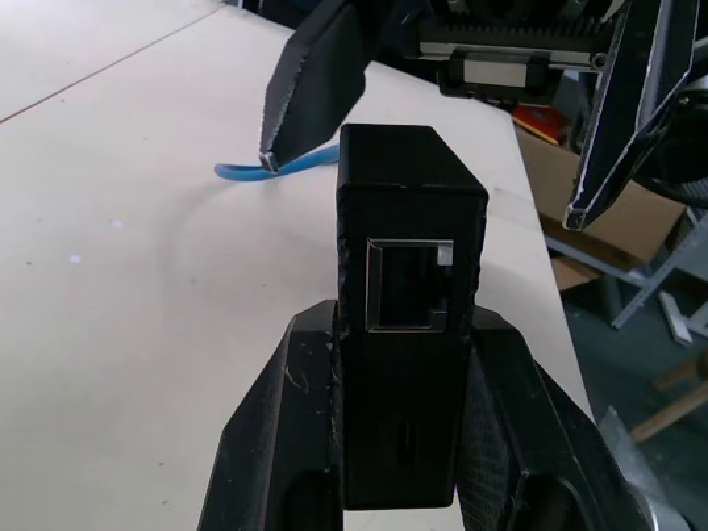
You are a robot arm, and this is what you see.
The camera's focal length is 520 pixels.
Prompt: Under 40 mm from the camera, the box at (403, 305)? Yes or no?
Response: No

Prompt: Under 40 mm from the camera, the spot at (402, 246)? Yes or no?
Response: No

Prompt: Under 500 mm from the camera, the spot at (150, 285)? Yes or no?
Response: Yes

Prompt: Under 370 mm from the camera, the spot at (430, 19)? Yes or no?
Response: Yes

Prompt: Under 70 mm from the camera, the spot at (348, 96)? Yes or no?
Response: No

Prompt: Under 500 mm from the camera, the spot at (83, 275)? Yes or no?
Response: Yes

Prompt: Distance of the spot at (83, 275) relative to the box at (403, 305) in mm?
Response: About 214 mm

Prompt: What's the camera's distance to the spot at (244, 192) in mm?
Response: About 337 mm

